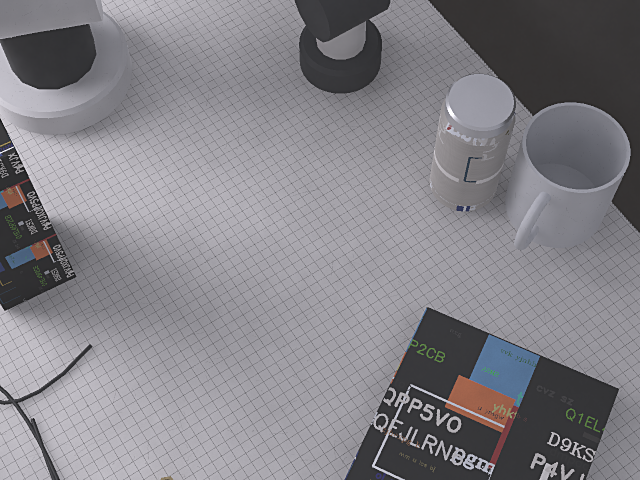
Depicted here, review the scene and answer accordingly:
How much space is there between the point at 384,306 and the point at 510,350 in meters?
0.115

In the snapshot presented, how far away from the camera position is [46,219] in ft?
2.736

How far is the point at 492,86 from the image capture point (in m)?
0.858

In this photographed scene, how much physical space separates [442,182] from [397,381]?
0.602ft

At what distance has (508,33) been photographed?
1259mm

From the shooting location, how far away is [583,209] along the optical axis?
0.879m

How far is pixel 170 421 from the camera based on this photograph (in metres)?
0.866

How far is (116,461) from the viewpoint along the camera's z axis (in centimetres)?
85.1

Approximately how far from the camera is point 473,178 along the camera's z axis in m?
0.899

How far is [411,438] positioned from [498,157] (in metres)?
0.241

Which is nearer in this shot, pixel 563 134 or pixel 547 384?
pixel 547 384

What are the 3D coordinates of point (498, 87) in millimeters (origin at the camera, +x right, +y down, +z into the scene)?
(144, -123, 857)

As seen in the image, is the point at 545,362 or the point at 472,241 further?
the point at 472,241

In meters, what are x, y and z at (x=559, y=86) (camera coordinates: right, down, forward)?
(0.275, -0.176, 1.220)

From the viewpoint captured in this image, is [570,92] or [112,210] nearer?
[112,210]

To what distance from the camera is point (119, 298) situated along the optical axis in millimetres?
918

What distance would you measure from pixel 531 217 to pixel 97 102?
408 millimetres
